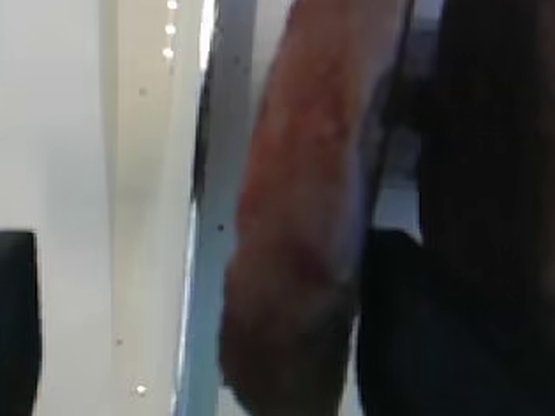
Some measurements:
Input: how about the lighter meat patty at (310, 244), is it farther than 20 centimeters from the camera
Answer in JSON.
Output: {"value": false}
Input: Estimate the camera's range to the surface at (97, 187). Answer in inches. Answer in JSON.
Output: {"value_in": 7.8}
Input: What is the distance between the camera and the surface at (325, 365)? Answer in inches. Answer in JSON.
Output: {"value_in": 4.4}
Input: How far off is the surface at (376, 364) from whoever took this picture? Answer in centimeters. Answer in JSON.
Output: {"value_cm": 11.7}
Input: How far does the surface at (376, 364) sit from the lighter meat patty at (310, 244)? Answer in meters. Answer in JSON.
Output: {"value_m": 0.022}
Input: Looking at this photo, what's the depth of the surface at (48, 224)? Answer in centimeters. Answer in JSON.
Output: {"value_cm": 20.0}
